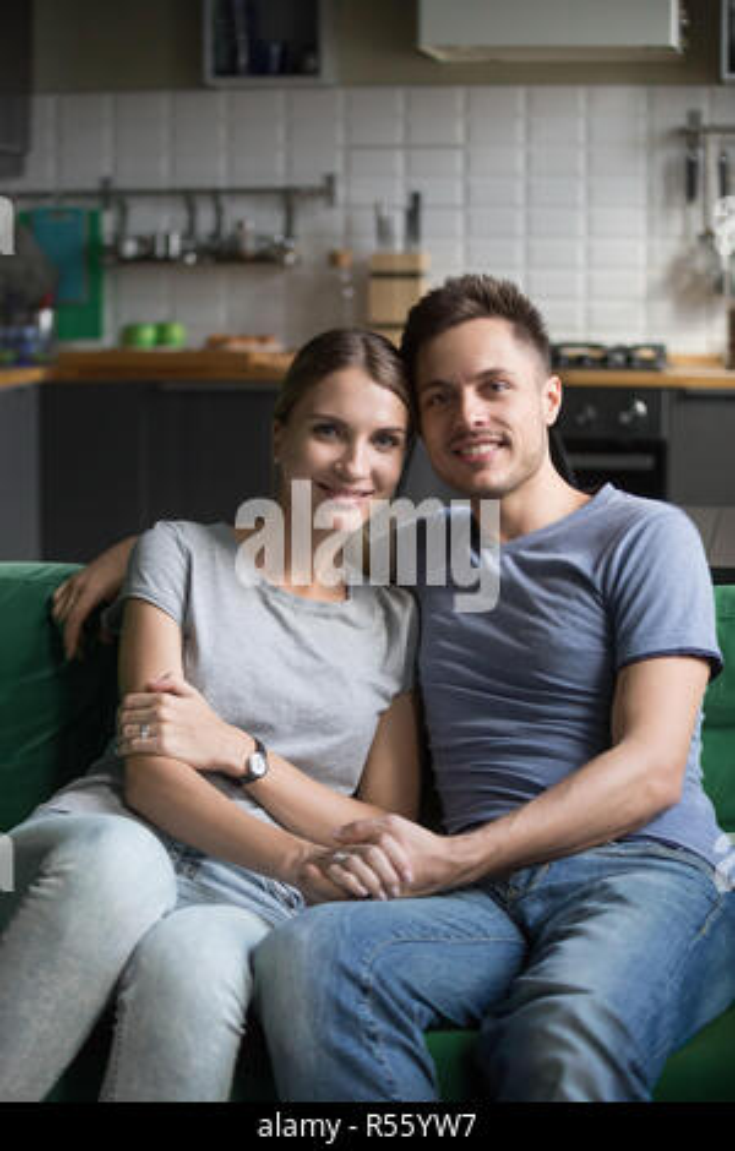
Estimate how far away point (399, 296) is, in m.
5.590
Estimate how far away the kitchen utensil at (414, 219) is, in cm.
564.8
